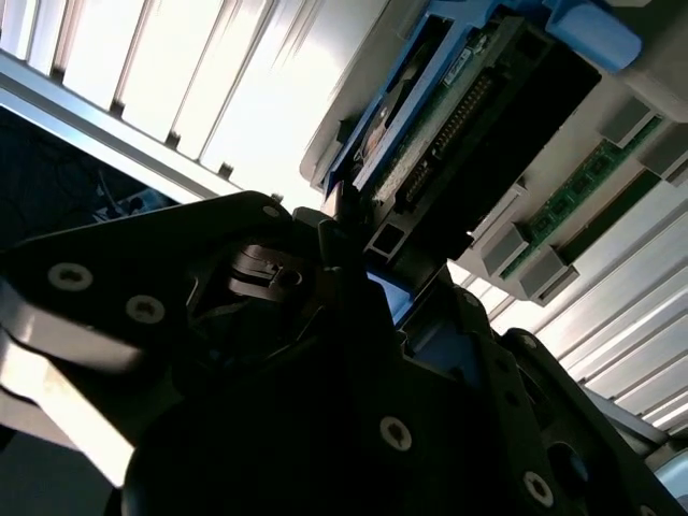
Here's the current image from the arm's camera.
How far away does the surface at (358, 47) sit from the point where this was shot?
25.2 centimeters
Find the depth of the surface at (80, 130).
28.7 centimeters
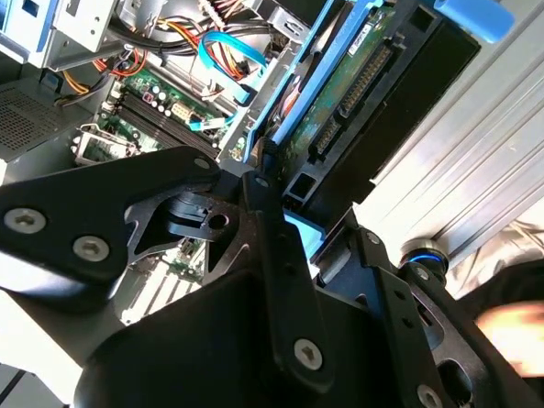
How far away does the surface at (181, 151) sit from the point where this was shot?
11.0 centimeters
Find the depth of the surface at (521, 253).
70.8 centimeters
